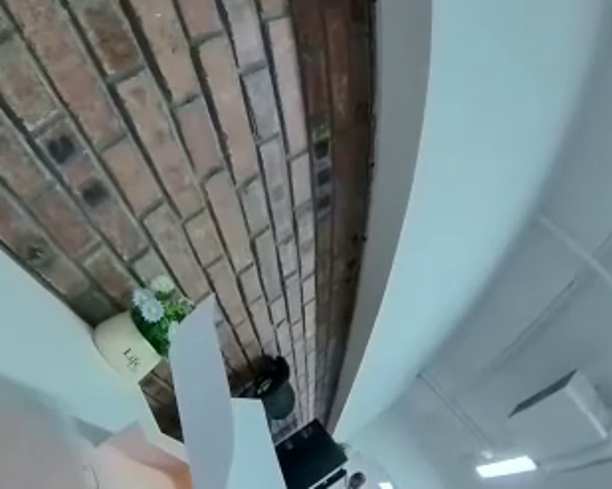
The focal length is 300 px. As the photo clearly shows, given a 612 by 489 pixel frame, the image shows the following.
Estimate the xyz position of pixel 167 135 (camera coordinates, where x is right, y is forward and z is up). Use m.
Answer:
(-0.183, 0.409, 0.164)

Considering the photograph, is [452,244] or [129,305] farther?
[452,244]

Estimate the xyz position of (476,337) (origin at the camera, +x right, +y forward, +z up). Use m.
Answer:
(1.630, 2.719, -0.752)

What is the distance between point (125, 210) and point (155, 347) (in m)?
0.231

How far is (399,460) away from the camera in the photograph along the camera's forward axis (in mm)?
3389

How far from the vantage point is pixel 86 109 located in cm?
31.4

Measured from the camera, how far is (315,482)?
1.399 meters

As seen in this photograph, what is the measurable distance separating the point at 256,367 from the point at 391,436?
11.841 ft

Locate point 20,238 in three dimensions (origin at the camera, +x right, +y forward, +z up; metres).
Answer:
(-0.370, 0.300, 0.041)

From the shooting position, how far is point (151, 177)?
0.417m

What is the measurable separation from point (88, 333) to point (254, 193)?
0.391 metres

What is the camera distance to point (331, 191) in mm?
728

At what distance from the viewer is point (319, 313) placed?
1.030m

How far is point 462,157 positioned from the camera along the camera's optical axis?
28.84 inches

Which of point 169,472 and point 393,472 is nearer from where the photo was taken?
point 169,472

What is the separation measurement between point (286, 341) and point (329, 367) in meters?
0.586

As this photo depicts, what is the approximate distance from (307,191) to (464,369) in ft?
10.344

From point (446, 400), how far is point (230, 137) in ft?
12.604

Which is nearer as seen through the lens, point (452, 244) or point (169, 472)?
point (169, 472)

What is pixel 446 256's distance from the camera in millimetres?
1100

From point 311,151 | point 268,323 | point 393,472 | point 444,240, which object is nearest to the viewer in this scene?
point 311,151

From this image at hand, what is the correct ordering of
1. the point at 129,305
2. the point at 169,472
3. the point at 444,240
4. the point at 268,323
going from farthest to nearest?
the point at 444,240 → the point at 268,323 → the point at 129,305 → the point at 169,472

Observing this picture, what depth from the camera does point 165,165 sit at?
427 mm
